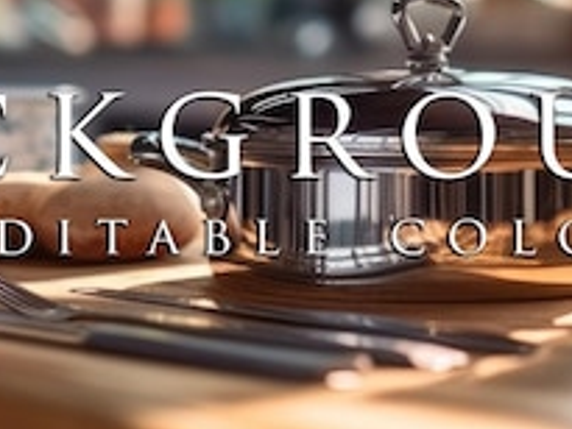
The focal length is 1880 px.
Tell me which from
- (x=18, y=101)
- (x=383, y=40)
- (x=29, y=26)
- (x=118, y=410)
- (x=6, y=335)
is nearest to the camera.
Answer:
(x=118, y=410)

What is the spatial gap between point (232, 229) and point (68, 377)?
28 centimetres

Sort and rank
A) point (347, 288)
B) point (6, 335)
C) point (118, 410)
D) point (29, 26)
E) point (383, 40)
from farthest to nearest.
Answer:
point (29, 26) > point (383, 40) > point (347, 288) > point (6, 335) > point (118, 410)

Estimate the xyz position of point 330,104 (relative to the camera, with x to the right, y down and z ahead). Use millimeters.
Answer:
(22, -54, 917)

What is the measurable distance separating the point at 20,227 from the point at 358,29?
9.80ft

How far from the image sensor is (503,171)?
0.89 metres

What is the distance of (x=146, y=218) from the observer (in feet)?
3.56

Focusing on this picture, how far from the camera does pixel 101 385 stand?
2.15 ft

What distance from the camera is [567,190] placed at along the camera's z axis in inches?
35.4

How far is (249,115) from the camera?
3.14ft

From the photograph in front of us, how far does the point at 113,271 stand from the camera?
1.04 m

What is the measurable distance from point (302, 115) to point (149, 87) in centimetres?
350

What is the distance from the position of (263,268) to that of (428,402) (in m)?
0.31

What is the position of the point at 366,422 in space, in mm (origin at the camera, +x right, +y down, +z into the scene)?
(26, 66, 596)

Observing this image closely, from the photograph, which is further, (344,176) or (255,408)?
(344,176)

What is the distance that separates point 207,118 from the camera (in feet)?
13.0

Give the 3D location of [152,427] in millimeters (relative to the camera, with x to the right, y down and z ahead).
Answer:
(-41, 66, 582)

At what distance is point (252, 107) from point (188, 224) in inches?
6.8

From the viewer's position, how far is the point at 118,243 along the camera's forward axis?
1078 millimetres

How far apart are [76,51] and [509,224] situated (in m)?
3.84

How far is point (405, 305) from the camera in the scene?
2.95 feet

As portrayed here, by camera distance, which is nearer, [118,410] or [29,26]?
[118,410]

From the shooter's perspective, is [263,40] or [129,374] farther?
[263,40]
